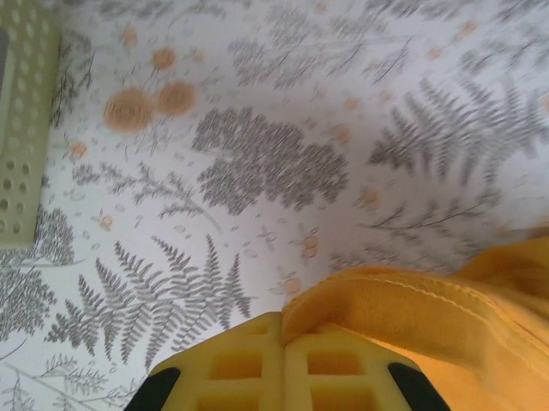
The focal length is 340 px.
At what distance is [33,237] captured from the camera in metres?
0.261

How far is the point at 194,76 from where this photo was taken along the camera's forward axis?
11.20 inches

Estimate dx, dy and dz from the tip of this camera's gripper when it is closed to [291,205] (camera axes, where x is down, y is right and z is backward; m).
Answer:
(-0.035, 0.009, -0.176)

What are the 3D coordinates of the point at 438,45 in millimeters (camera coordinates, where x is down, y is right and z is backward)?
(-141, 142, -291)

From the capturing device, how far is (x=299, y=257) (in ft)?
0.865

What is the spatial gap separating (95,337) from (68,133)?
0.549 feet

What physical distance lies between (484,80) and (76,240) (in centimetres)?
36.6

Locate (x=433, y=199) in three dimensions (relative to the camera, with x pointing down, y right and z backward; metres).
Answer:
(-0.006, 0.127, -0.272)

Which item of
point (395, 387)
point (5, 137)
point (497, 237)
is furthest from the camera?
point (497, 237)

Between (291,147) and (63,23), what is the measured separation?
22.9 centimetres

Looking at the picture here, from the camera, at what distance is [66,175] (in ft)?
0.889

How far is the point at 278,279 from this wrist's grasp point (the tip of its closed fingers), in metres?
0.169

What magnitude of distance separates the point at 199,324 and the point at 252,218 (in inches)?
3.60

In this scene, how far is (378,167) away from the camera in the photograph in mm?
275

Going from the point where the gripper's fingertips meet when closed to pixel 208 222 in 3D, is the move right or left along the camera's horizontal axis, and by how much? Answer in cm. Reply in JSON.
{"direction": "left", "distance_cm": 5.7}

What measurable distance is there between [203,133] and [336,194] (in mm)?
121

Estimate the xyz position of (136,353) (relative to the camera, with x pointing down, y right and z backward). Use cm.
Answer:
(11.2, -10.7, -25.2)

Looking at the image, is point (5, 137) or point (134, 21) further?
point (134, 21)

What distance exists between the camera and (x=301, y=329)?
3.16 inches

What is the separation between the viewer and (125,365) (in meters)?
0.251

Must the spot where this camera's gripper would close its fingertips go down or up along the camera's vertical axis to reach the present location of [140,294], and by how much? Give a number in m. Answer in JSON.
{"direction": "down", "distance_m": 0.035}

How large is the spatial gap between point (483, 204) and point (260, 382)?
0.273m

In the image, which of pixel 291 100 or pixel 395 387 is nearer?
pixel 395 387

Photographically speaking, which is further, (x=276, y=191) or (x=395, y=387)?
(x=276, y=191)

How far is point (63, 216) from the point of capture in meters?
0.266

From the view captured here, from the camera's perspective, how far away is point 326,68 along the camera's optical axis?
28.7cm

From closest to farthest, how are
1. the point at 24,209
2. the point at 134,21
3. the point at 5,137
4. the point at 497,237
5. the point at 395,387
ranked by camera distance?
the point at 395,387 < the point at 5,137 < the point at 24,209 < the point at 497,237 < the point at 134,21
